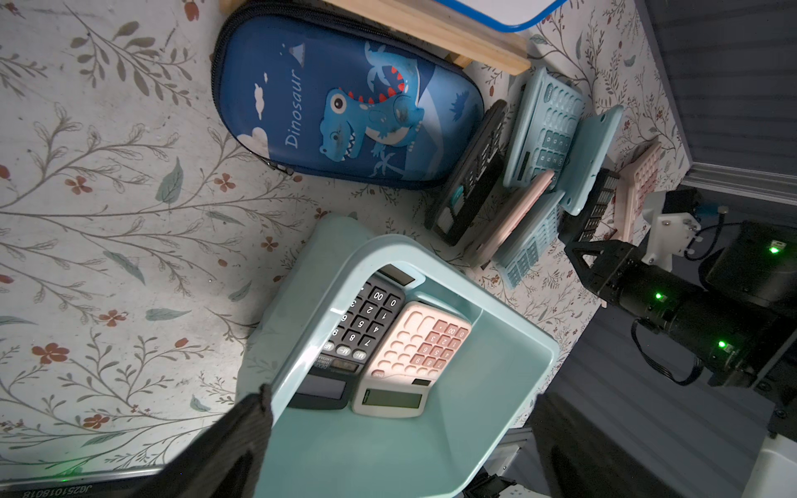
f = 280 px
### How far should the hand move laterally to line up with the pink calculator at [424, 338]?
Right 3.3 centimeters

### how much to move the arm left or right and up or down so it lines up with the blue dinosaur case at [344, 104]
Left 4.1 centimeters and up 8.3 centimeters

### How far should I advance the hand so its fingertips are level with the pink calculator at [424, 338]?
About 19.6 centimeters

